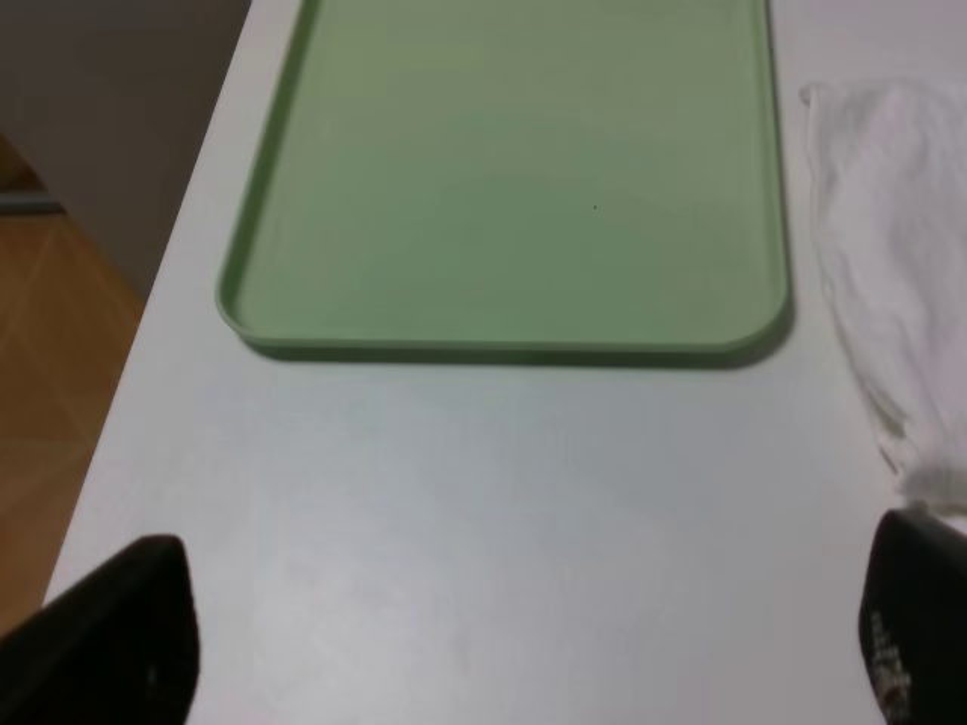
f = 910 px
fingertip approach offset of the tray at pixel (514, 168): 34.8 cm
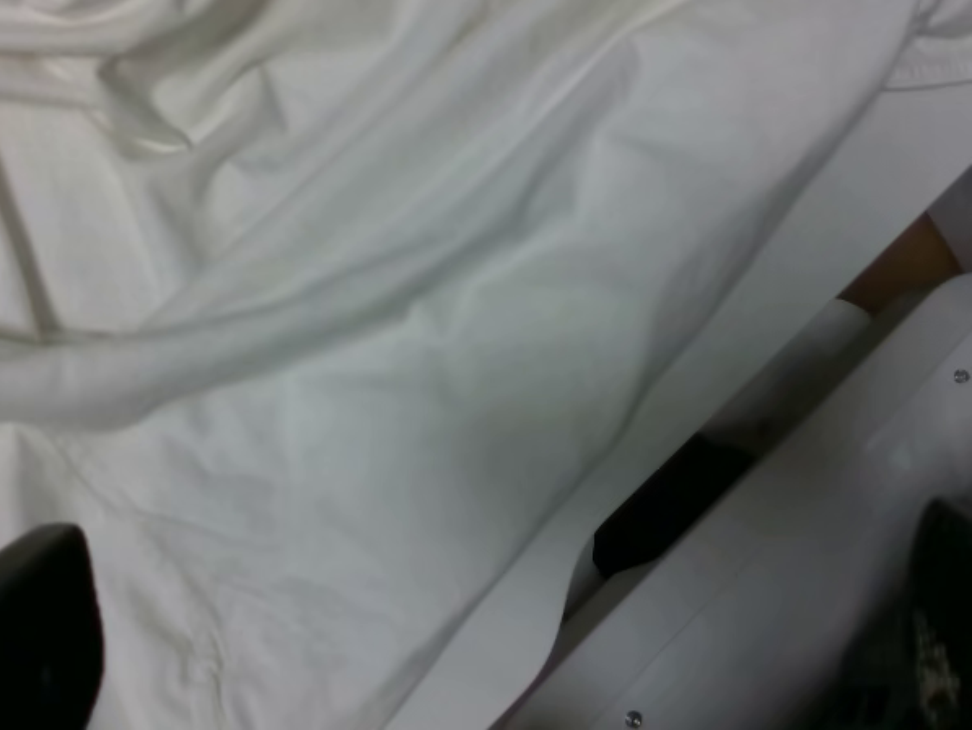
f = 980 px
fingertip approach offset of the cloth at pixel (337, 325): 19.8 cm
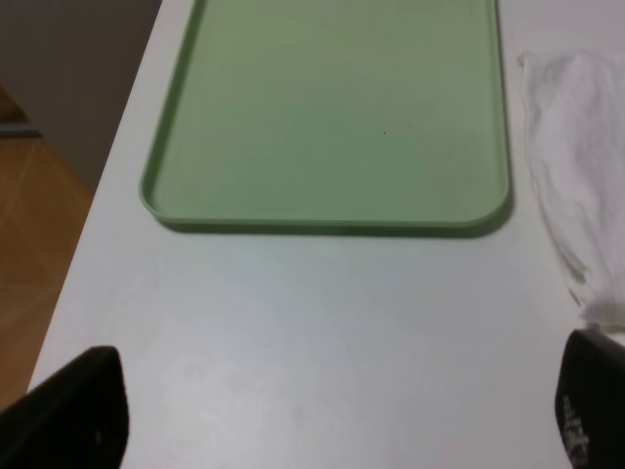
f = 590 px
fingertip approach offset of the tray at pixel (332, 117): 34.1 cm
